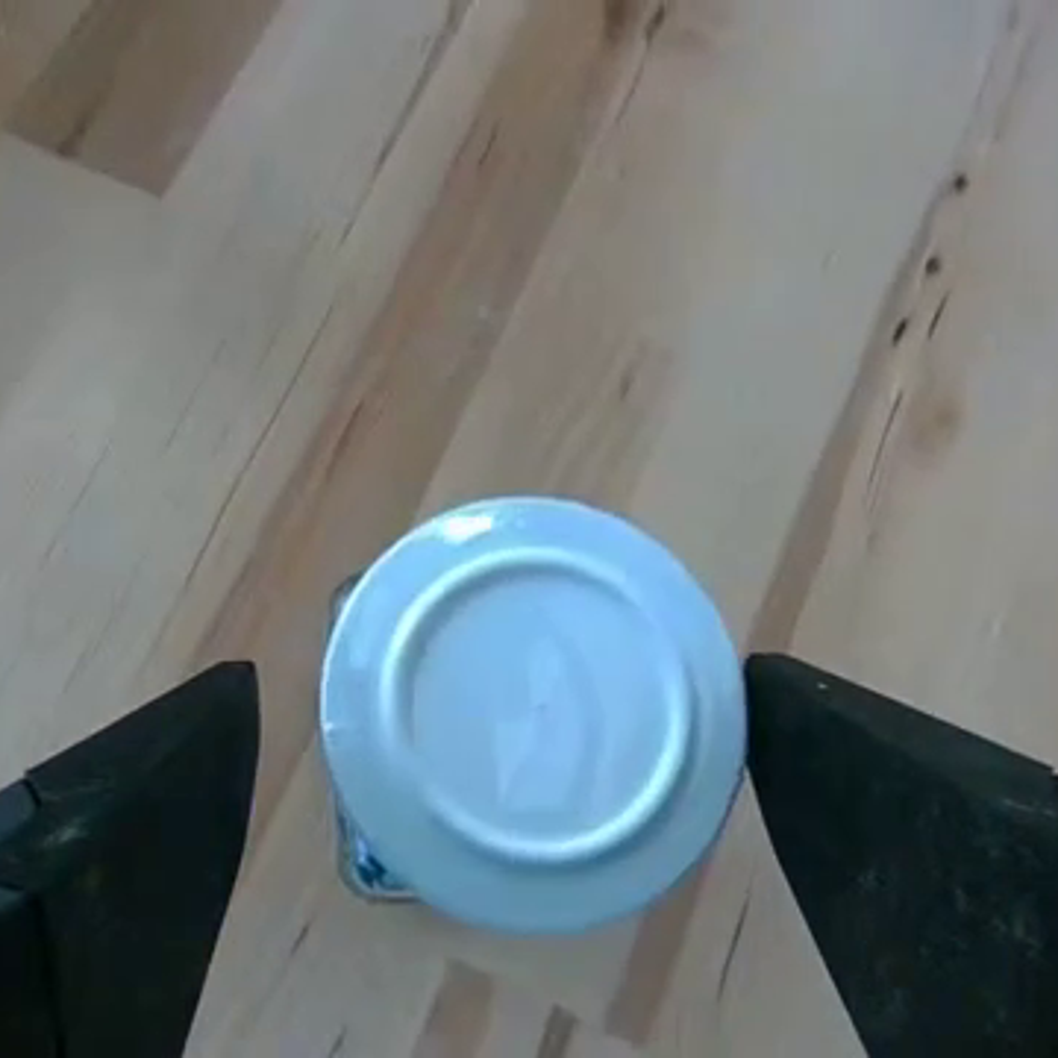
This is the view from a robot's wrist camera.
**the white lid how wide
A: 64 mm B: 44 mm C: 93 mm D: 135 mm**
B

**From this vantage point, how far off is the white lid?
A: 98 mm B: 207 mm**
A

